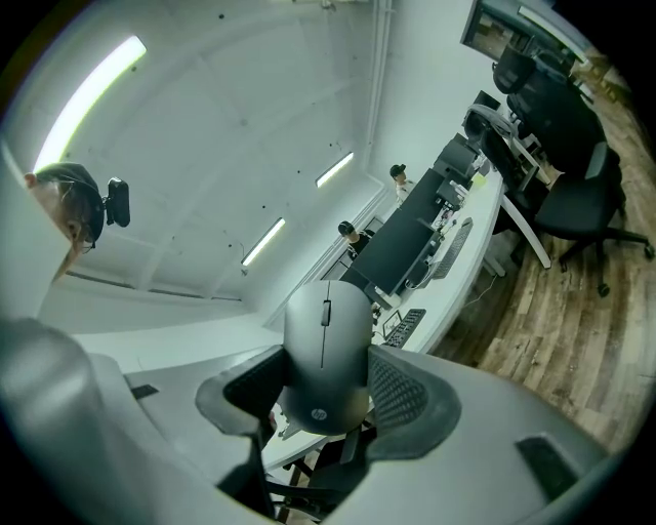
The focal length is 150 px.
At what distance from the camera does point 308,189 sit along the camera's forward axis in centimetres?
362.3

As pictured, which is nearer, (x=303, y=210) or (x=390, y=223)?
(x=390, y=223)

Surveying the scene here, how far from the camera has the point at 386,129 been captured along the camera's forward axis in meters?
2.768

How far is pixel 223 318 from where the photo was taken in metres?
2.721

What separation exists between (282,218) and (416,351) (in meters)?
2.862

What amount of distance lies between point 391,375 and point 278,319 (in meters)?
4.122

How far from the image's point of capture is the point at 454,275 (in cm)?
60.6

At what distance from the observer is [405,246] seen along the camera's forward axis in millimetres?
926

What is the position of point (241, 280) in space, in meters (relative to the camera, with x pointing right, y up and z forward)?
(-2.191, -0.391, 3.618)

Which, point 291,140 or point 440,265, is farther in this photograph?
point 291,140

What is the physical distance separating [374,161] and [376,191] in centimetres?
86.6

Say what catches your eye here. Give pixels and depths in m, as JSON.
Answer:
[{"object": "grey mouse", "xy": [326, 344], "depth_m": 0.097}]

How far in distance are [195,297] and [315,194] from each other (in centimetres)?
373.8

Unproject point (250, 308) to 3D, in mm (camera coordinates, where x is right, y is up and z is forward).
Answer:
(-2082, -1165, 3845)

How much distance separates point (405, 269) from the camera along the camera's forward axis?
89.0cm

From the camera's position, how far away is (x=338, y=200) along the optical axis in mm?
4264

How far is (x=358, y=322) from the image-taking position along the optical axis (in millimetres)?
103

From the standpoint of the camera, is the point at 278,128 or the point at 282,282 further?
the point at 282,282
